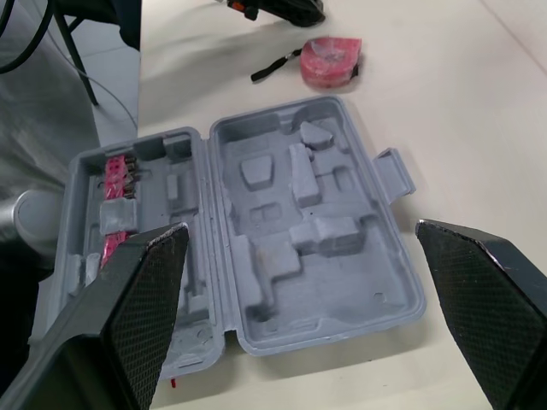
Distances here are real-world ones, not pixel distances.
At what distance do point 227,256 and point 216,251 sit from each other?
1.2 centimetres

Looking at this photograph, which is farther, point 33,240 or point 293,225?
point 33,240

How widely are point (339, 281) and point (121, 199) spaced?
186 mm

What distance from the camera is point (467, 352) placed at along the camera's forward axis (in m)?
0.08

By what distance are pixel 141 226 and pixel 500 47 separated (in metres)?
0.41

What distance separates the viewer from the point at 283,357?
0.715 ft

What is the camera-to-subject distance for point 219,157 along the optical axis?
0.29m

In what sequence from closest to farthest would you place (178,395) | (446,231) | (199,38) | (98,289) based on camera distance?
1. (98,289)
2. (446,231)
3. (178,395)
4. (199,38)

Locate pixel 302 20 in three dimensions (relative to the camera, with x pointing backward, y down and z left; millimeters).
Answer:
(-389, -217, -30)

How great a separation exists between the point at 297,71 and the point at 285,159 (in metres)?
0.12

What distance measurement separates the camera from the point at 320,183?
0.915 ft

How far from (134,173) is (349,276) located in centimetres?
20.6

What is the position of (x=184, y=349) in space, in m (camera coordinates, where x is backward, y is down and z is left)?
(-0.217, 0.095, 0.061)

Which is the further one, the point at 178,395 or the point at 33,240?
the point at 33,240

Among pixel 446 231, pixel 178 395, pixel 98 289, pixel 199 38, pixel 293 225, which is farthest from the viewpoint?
pixel 199 38

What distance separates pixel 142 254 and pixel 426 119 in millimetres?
306

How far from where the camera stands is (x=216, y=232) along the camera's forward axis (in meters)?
0.26

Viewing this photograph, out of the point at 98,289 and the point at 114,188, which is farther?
the point at 114,188

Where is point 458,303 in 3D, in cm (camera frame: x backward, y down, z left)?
(-8.1, 2.4, -4.4)

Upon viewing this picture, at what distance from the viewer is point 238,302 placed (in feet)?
0.75

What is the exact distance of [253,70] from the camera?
36.9 cm

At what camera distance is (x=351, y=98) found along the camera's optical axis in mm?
332

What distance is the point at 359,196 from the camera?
0.859 ft
